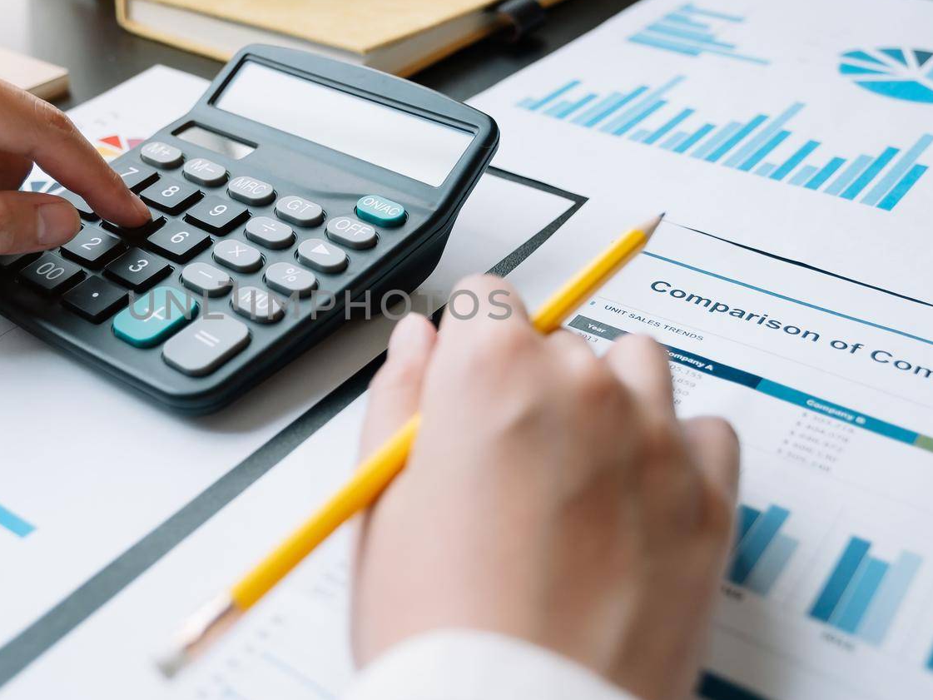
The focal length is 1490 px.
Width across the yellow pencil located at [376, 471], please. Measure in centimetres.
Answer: 0.7
